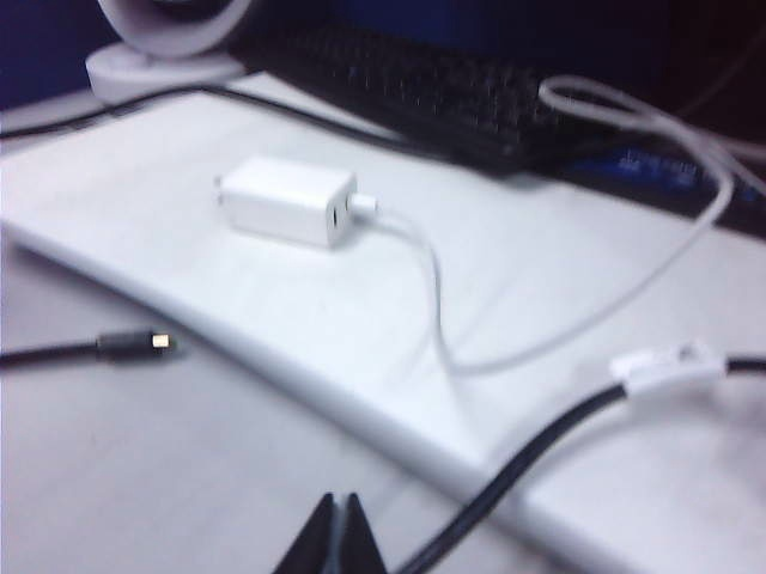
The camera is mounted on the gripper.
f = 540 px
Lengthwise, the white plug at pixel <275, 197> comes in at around 7.6 cm.
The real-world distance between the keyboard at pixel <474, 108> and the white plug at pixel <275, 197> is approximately 18.4 cm.
